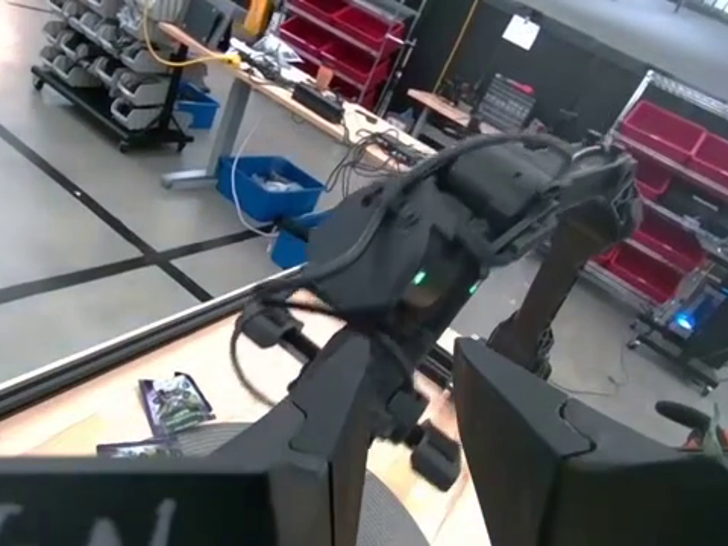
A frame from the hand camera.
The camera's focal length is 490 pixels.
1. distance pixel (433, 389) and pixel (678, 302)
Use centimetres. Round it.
377
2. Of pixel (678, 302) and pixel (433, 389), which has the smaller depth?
pixel (433, 389)
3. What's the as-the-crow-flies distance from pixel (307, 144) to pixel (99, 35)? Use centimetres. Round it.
163
